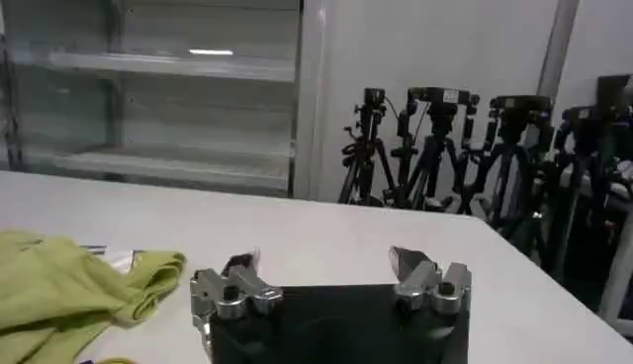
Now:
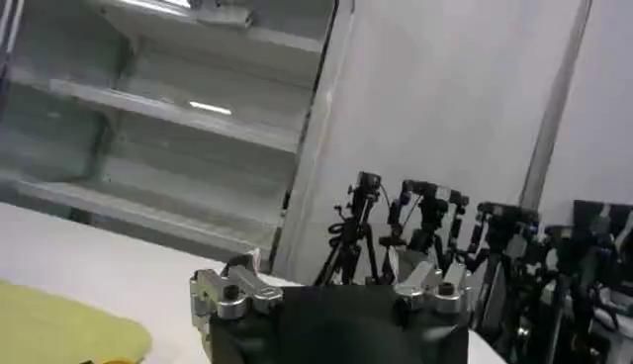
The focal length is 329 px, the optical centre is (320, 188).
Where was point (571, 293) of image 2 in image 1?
[588, 172]
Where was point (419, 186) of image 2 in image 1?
[424, 93]
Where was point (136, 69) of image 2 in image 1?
[125, 26]
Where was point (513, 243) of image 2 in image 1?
[527, 134]
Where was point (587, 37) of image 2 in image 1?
out of view
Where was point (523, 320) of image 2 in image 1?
[543, 206]
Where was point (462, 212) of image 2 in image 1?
[473, 111]
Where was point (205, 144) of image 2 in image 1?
[209, 91]
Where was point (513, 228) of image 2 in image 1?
[526, 119]
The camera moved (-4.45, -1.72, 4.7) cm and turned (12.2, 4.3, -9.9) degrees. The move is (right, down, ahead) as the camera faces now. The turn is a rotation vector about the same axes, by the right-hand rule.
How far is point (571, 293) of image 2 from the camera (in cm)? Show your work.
In image 1: (588, 172)
Lens distortion: small
Corrected for the turn = (588, 172) rotated by (-12.2, -4.3, 9.9) degrees = (549, 284)
Shift in x = 549 - 571 = -22 px
Pixels from centre = 549 - 320 = 229 px
Depth = (focal length · move right - pixels from centre · move ahead) / shift = (329 · (-4.45) - 229 · 4.7) / (-22) = (-1464.05 - 1076.3) / (-22) = -2540.35 / (-22) = 115.5 cm
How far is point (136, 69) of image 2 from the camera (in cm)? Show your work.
In image 1: (125, 26)
Lens distortion: small
Corrected for the turn = (125, 26) rotated by (-12.2, -4.3, 9.9) degrees = (133, 70)
Shift in x = 133 - 136 = -3 px, too small to triangulate
Depth by eye ≈ 147.3 cm
